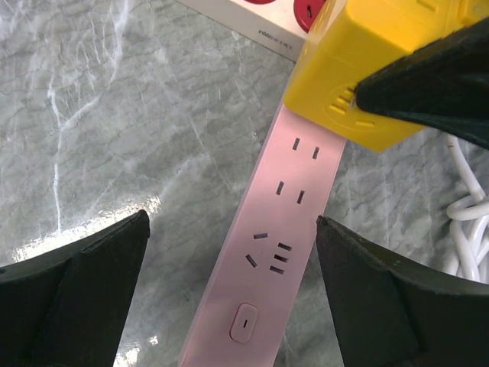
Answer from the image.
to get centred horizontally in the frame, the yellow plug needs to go left.
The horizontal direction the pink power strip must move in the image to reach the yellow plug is right.
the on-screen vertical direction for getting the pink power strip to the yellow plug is up
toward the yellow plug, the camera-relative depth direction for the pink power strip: closer
